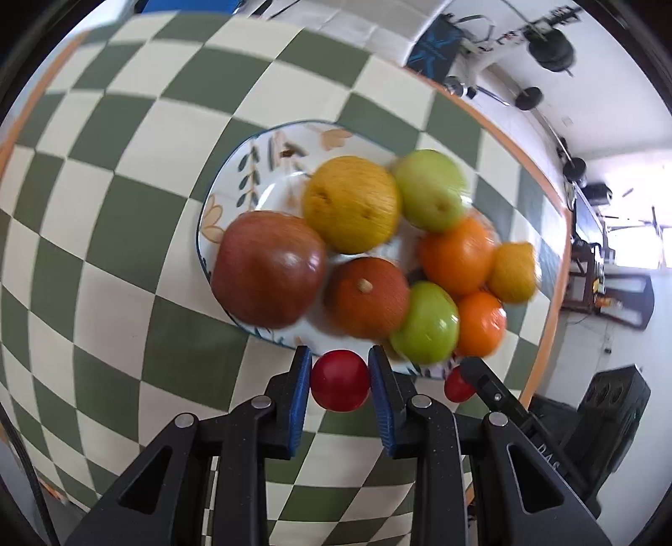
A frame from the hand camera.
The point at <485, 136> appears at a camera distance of 24.3cm.
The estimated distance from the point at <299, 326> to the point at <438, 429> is 12.6cm.
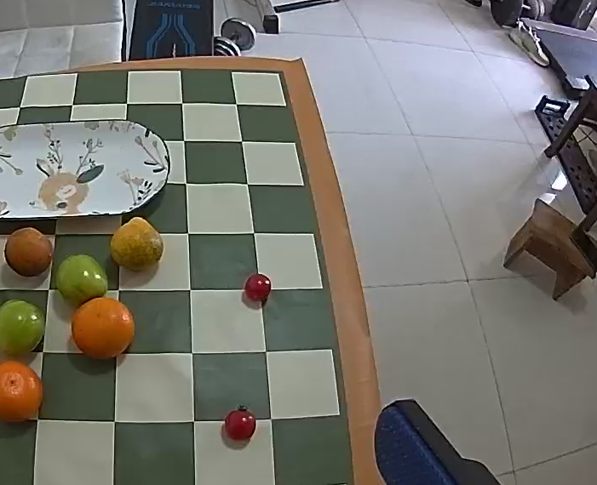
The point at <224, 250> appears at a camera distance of 62.1cm.
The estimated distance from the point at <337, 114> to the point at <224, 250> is 137.8cm.
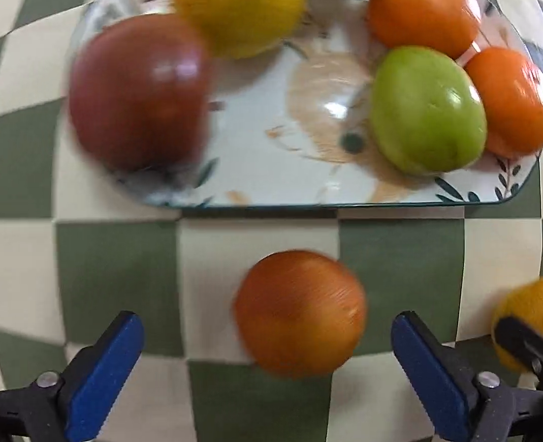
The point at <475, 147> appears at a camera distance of 10.7cm.
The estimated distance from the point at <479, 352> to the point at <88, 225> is 25.4cm.
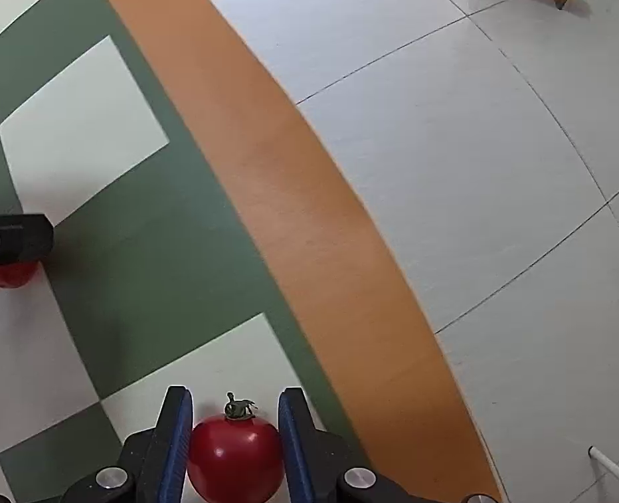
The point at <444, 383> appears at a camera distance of 13.5cm.
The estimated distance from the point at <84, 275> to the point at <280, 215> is 8.5cm.
